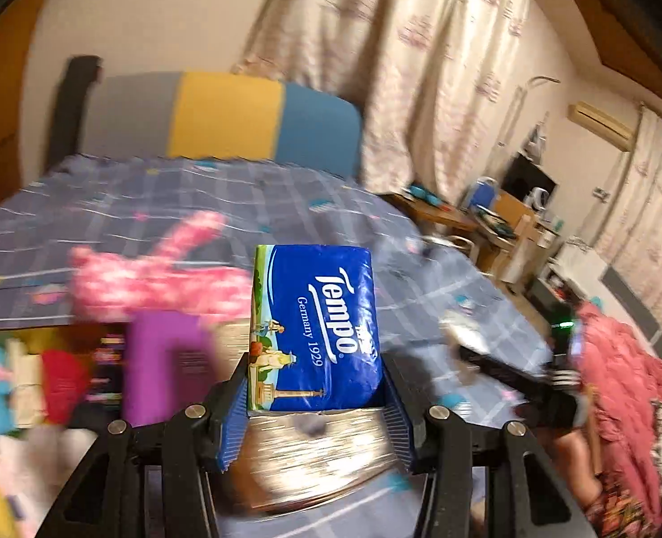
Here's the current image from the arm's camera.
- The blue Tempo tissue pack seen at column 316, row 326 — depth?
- Approximately 10.2 cm.
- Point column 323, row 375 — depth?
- Approximately 9.3 cm.
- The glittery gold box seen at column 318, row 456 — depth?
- Approximately 15.8 cm.
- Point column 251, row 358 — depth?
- Approximately 9.5 cm.
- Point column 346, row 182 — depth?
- Approximately 97.3 cm.
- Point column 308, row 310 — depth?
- Approximately 10.6 cm.
